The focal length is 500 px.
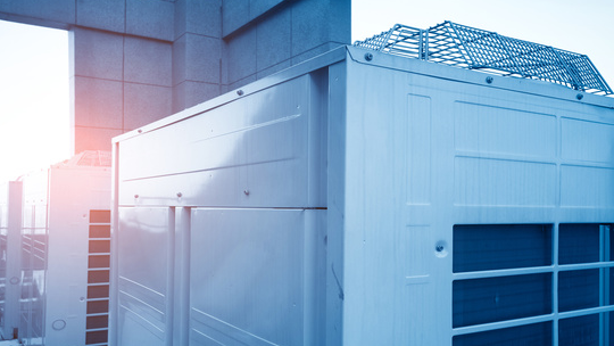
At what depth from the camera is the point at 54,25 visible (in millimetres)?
7037

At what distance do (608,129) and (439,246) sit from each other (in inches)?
28.0

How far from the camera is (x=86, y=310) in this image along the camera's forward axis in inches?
164

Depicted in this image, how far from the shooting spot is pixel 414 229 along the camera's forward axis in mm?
1089

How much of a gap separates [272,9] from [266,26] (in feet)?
0.96

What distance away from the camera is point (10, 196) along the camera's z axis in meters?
5.96

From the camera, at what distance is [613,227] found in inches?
59.9

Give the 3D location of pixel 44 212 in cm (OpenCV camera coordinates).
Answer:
(-216, 33, 414)

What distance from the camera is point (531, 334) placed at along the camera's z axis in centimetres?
132

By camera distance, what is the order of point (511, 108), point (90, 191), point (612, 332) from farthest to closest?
point (90, 191), point (612, 332), point (511, 108)

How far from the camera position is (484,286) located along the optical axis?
49.2 inches

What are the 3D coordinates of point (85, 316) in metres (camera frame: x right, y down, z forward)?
(-1.85, 1.21, 4.16)

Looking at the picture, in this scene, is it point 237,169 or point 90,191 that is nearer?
point 237,169

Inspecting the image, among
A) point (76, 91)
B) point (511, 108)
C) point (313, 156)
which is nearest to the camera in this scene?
point (313, 156)

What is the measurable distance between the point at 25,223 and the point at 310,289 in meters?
5.13

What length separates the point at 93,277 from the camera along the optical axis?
420cm

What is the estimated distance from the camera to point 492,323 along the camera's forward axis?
1.22 m

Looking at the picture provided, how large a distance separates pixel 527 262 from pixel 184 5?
6.69 metres

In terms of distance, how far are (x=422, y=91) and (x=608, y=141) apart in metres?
0.70

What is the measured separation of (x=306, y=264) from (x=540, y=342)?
0.73m

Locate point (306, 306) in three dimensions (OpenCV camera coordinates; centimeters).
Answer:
(0, 29, 107)

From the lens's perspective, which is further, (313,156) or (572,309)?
(572,309)

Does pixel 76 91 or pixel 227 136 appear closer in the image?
pixel 227 136
